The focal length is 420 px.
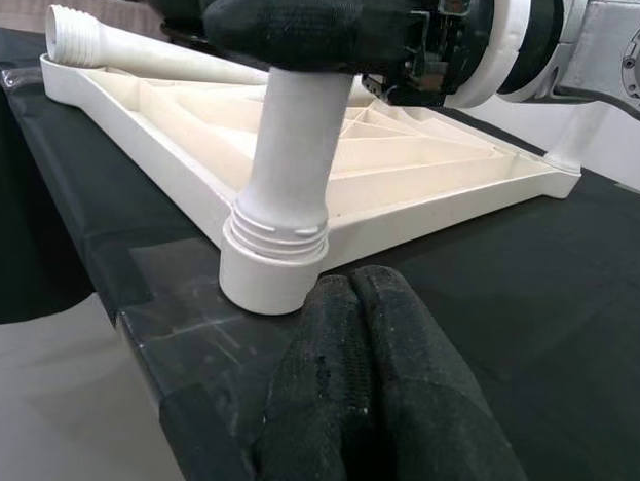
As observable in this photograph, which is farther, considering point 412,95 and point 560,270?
point 560,270

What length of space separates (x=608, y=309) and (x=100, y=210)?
32.1cm

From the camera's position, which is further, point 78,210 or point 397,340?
point 78,210

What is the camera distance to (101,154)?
0.28 metres

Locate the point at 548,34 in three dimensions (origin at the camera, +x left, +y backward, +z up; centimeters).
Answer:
(-8.0, -14.2, 7.2)

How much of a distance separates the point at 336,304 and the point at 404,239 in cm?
19.0

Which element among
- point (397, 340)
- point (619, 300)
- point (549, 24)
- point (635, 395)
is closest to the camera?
point (397, 340)

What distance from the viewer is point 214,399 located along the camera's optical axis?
0.14 meters

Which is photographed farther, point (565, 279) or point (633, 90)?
point (565, 279)

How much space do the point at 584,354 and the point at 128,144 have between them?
0.31 m

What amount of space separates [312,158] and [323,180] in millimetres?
13

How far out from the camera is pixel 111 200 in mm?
236

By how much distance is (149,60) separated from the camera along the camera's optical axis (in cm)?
36.8

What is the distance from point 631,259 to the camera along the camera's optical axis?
0.36 meters

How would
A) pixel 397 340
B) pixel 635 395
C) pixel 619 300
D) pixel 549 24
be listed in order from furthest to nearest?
pixel 619 300 → pixel 635 395 → pixel 549 24 → pixel 397 340

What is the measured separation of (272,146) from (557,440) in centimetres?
16.0

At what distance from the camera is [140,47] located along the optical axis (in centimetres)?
36.4

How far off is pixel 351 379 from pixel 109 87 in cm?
35.2

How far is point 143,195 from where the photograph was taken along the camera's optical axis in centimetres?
24.7

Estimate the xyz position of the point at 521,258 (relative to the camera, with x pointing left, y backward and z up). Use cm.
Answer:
(-14.9, -29.9, -1.4)

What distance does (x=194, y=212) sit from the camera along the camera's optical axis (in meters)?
0.23

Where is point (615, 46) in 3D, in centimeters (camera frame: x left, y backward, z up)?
(-10.9, -14.9, 7.2)

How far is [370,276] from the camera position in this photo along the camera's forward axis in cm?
8.5
